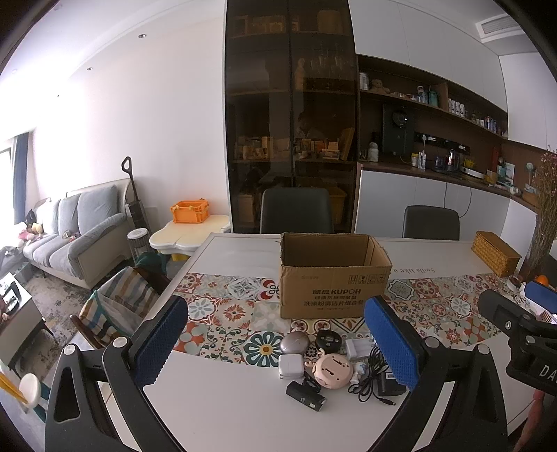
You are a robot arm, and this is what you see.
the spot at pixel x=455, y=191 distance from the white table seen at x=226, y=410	65 inches
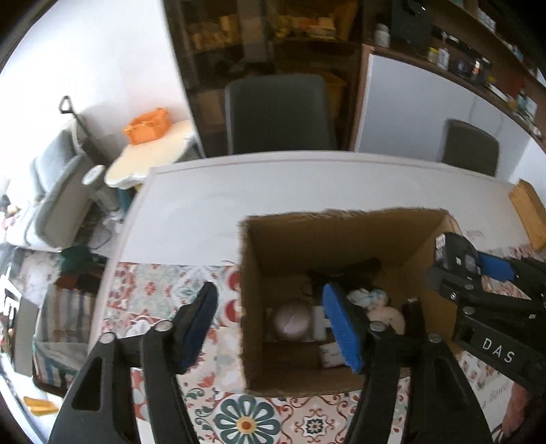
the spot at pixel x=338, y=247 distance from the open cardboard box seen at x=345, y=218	2 inches
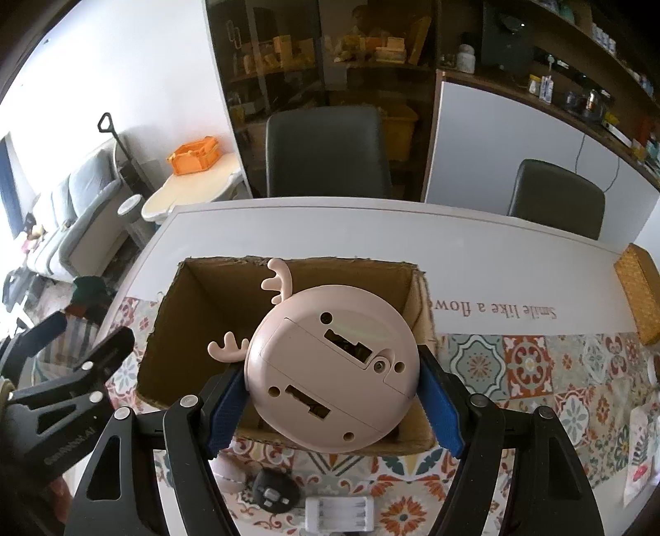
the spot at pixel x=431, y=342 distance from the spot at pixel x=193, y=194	51 inches
